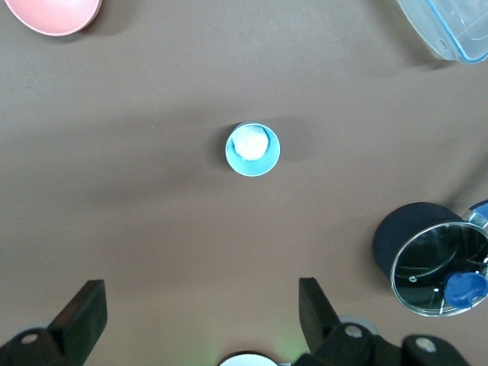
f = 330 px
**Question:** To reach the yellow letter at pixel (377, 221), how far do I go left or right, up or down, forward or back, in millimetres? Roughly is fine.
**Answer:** I can't find the yellow letter in this picture.

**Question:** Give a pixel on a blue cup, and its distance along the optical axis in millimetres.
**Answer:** (251, 149), 538 mm

